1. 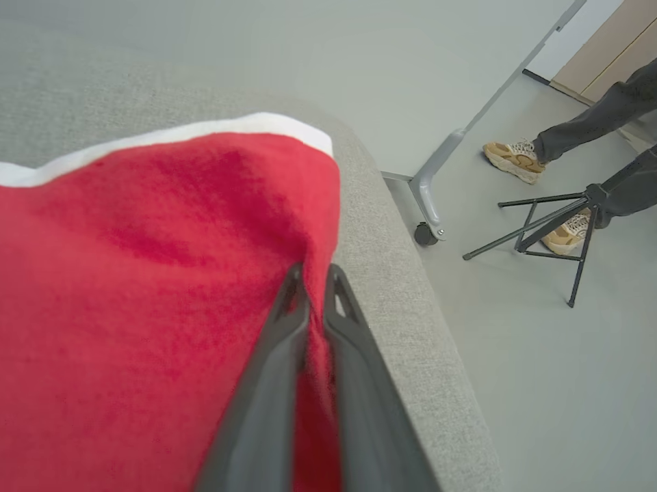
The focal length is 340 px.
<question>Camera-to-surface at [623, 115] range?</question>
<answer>Depth: 130.0 cm.</answer>
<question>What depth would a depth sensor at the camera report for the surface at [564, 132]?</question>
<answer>142.9 cm, roughly.</answer>
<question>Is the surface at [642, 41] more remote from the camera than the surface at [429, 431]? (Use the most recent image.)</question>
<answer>yes</answer>
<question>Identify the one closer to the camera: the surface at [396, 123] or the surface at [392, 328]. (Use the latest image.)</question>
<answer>I'd say the surface at [392, 328].</answer>
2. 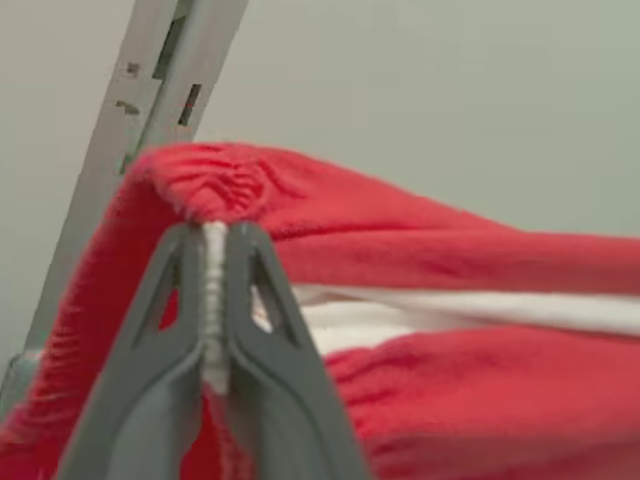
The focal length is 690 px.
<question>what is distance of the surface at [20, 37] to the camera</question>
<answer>Depth: 41.7 cm.</answer>
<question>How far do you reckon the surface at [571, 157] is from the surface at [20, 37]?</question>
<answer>The distance is about 53.1 cm.</answer>
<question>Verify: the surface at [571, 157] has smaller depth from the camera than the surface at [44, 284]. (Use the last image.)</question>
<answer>no</answer>
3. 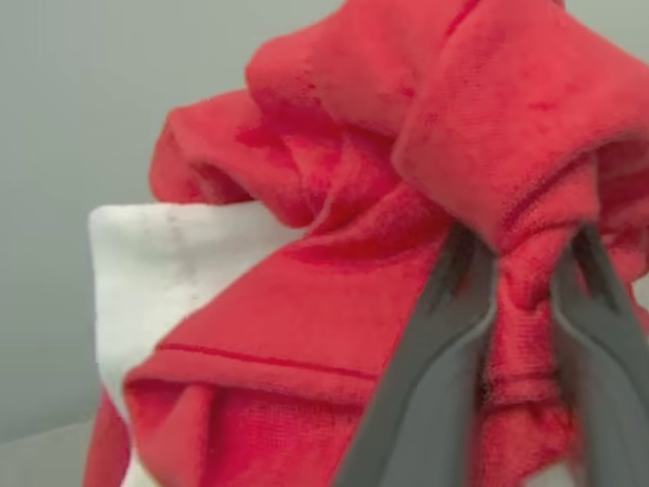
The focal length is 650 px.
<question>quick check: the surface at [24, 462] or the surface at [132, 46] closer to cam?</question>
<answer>The surface at [24, 462] is in front.</answer>
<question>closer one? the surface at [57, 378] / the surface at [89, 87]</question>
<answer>That's the surface at [89, 87].</answer>
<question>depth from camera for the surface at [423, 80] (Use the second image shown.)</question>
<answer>Approximately 58.4 cm.</answer>
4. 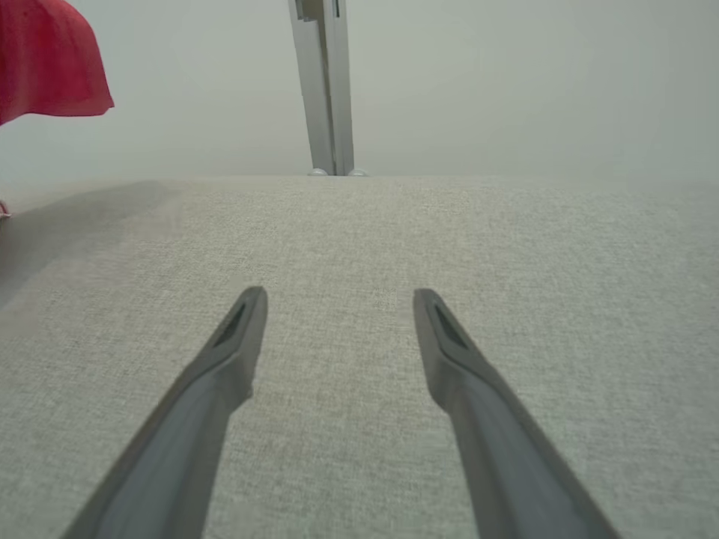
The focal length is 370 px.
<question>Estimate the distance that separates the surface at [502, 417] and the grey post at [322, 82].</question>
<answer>Approximately 59.4 cm.</answer>
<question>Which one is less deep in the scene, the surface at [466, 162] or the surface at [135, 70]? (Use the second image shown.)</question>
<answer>the surface at [135, 70]</answer>
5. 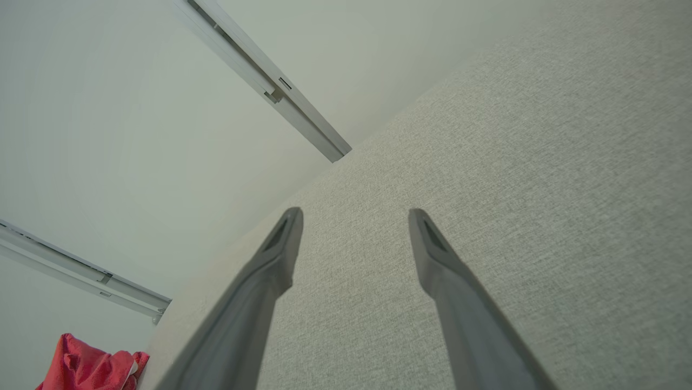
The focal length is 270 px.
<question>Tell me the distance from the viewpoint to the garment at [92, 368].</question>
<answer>Roughly 42.6 cm.</answer>
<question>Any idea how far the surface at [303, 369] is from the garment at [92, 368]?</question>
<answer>Estimated: 46.8 cm.</answer>
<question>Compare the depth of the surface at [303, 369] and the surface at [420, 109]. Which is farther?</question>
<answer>the surface at [420, 109]</answer>
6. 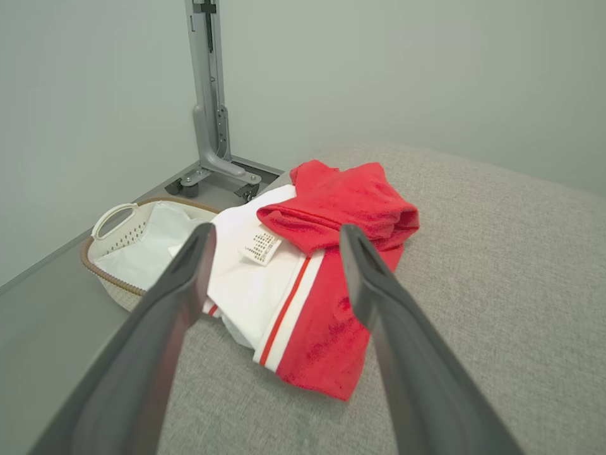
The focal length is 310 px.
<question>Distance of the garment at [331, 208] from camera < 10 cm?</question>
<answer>no</answer>
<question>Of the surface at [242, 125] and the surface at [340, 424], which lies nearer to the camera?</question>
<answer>The surface at [340, 424] is closest.</answer>
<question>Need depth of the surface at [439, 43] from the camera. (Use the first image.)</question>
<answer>Depth: 64.5 cm.</answer>
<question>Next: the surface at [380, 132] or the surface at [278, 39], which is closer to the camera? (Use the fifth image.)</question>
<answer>The surface at [380, 132] is closer.</answer>
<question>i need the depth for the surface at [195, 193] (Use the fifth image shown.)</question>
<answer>Roughly 82.9 cm from the viewpoint.</answer>
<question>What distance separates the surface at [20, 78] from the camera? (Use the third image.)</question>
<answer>Its depth is about 49.7 cm.</answer>
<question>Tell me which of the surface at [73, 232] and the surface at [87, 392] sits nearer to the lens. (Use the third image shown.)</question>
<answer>The surface at [73, 232], by the look of it.</answer>
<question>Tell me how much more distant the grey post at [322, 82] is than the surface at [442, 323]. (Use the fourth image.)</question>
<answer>Estimated 47.3 cm.</answer>
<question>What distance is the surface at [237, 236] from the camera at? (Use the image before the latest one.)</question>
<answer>Estimated at 94.2 cm.</answer>
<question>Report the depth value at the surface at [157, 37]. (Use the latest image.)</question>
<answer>64.5 cm, roughly.</answer>
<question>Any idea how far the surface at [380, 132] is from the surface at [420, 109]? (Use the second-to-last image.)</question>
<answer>Around 7.0 cm.</answer>
